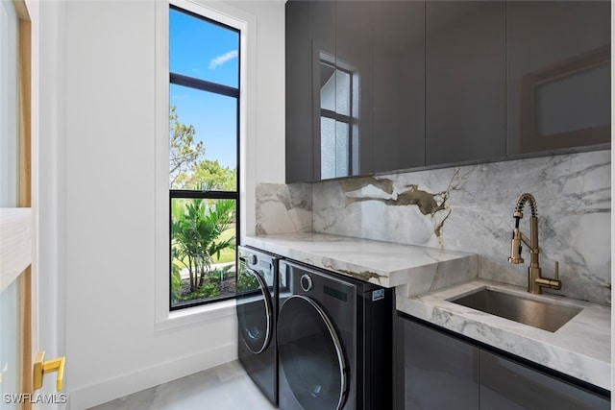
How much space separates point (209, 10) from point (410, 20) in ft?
5.10

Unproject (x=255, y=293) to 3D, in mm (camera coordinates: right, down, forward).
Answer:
(-343, 579, 1877)

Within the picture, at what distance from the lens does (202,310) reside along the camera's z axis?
2156 millimetres

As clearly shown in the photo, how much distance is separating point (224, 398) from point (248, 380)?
0.73 feet

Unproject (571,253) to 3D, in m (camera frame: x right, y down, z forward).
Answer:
(1.11, 0.20, 1.20)

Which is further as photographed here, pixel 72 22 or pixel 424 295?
pixel 72 22

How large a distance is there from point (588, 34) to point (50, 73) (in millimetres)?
1928

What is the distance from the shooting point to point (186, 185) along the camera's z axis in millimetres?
2188

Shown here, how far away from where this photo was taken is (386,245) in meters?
1.87

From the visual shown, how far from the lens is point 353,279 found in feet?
3.94

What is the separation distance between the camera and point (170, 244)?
2.07 meters

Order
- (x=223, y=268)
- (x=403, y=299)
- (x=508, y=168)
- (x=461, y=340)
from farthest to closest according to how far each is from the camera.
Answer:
(x=223, y=268) > (x=508, y=168) > (x=403, y=299) > (x=461, y=340)

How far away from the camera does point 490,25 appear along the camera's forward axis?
3.66 ft

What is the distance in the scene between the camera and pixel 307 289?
1.40m

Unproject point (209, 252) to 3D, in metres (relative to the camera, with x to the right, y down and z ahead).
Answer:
(-0.79, 0.38, 2.32)

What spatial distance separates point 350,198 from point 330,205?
25 cm

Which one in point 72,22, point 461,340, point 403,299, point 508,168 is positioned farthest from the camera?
point 72,22

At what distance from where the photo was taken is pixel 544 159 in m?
1.28

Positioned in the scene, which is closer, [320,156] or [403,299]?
[403,299]

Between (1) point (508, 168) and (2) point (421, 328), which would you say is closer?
(2) point (421, 328)

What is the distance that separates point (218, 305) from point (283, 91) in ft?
6.12

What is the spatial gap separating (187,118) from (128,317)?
1465mm

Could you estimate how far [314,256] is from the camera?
1433mm
